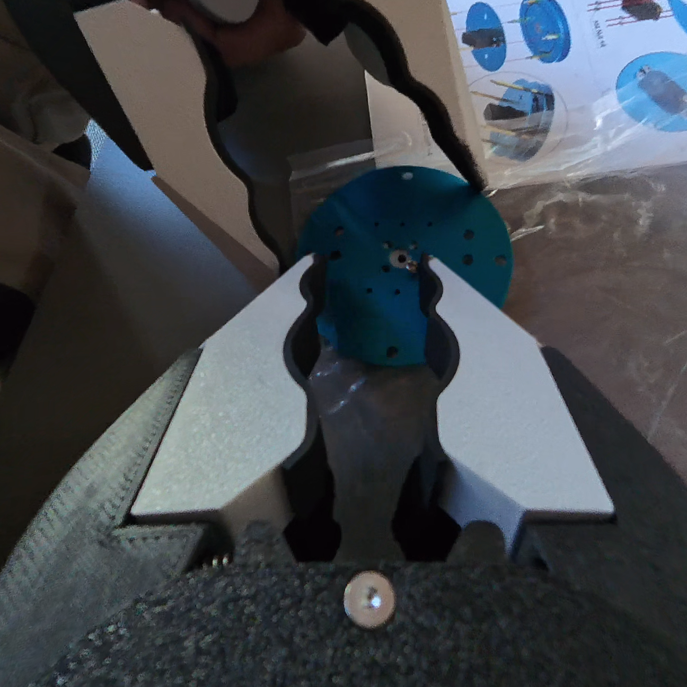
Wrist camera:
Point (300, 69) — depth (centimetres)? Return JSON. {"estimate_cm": 18.6}
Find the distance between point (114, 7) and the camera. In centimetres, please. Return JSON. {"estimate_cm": 10.5}
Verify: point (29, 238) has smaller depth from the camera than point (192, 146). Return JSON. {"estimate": false}
